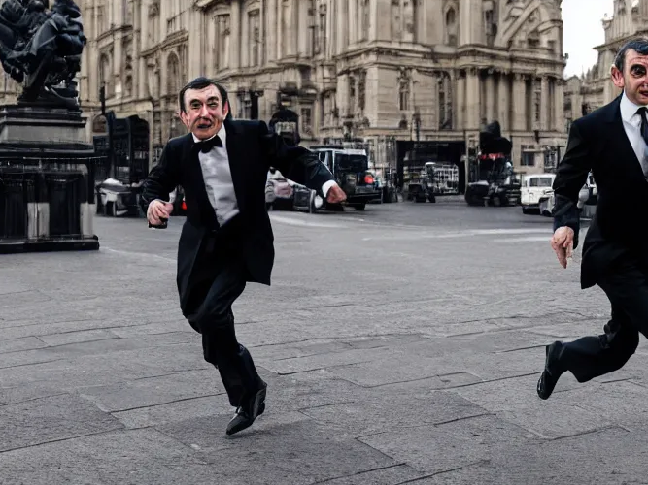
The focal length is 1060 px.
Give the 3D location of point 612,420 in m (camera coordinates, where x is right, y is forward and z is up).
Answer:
(1.50, 5.50, -0.93)

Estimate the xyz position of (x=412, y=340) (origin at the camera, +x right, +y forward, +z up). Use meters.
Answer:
(0.68, 8.13, -0.76)

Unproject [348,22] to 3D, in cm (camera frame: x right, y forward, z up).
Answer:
(138, 6013, 1247)

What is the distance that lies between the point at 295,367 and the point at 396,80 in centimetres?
5160

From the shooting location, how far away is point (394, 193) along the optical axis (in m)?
46.9

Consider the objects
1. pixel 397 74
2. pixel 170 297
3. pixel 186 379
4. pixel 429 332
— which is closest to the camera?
pixel 186 379

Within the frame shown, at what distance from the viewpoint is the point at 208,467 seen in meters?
4.73

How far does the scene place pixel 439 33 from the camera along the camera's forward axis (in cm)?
5969

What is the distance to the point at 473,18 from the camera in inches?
2334

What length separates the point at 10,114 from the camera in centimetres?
1744

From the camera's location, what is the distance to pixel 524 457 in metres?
4.85

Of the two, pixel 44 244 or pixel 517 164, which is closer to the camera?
pixel 44 244

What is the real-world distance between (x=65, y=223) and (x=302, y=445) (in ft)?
43.7

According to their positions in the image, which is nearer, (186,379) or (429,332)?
(186,379)

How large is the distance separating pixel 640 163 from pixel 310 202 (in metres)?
30.4

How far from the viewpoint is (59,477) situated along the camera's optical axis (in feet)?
15.1

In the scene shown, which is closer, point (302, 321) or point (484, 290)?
point (302, 321)

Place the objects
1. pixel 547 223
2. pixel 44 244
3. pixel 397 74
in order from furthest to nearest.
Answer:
pixel 397 74 → pixel 547 223 → pixel 44 244

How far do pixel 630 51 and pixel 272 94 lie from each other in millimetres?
62158

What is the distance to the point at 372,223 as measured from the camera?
2766cm

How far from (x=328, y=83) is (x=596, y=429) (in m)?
58.3

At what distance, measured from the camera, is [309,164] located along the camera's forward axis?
540cm

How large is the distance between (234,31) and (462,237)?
53391mm
